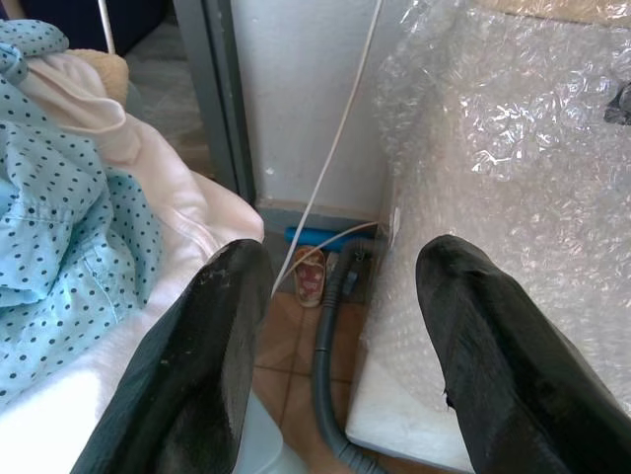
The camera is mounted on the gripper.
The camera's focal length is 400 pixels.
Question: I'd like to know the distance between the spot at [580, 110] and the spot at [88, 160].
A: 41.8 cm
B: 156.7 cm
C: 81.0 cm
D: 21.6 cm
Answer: D

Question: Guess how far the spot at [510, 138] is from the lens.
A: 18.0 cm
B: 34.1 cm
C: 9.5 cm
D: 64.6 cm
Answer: A

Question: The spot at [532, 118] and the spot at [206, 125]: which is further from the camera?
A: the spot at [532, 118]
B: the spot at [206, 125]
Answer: B

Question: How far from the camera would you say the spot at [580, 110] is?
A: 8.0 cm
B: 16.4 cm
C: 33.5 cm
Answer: B

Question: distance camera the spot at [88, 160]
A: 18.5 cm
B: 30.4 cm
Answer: A

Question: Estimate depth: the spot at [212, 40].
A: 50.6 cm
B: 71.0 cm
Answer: B

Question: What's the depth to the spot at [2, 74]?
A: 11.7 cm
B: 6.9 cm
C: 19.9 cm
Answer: C

